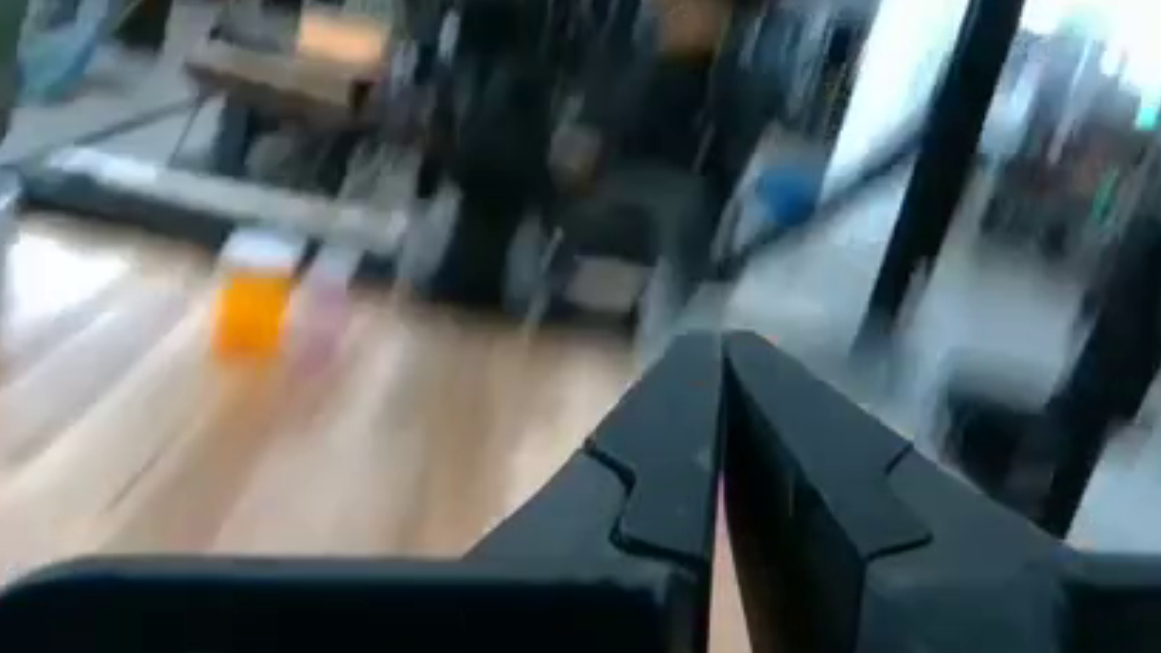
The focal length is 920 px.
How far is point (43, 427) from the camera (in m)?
0.46
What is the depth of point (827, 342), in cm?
78.0
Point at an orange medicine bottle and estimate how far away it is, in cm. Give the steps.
Pixel: (259, 256)
Edges: (239, 358), (266, 230)
Size in pixels = sqrt((266 - 239)^2 + (358 - 230)^2) = 131 px
True size: about 8.5 cm
Distance = focal length * true size / size in pixels = 920 * 8.5 / 131 = 59.7 cm
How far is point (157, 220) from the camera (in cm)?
73.9
